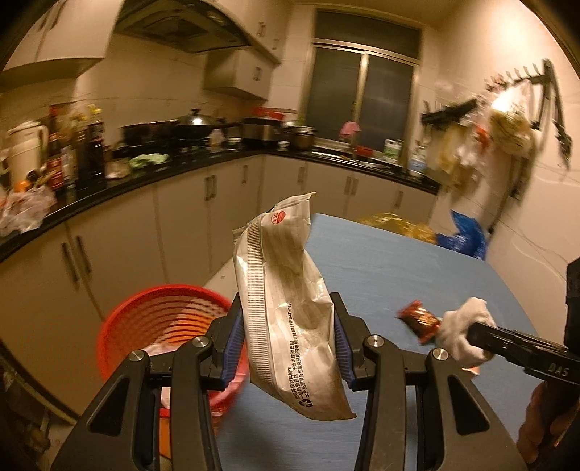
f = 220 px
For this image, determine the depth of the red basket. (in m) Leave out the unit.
0.302
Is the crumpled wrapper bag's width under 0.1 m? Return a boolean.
true
